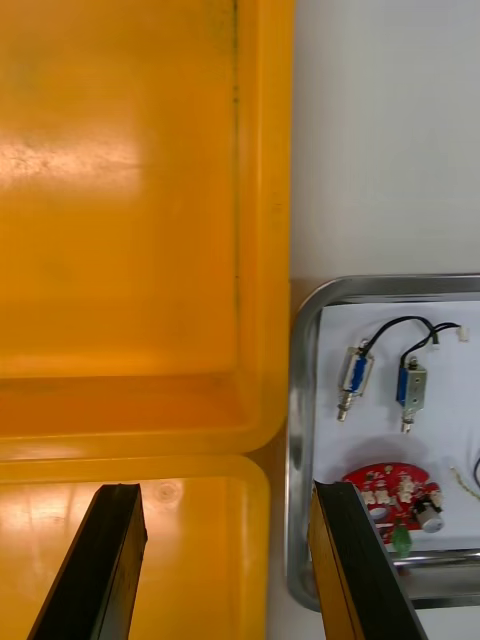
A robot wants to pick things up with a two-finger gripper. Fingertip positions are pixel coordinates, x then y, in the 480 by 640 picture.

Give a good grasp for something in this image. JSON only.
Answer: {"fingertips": [[381, 389], [435, 385]]}

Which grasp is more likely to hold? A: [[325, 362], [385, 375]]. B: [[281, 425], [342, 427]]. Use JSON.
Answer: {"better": "A", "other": "slips"}

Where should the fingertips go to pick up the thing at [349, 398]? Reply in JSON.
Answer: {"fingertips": [[324, 375], [380, 384]]}

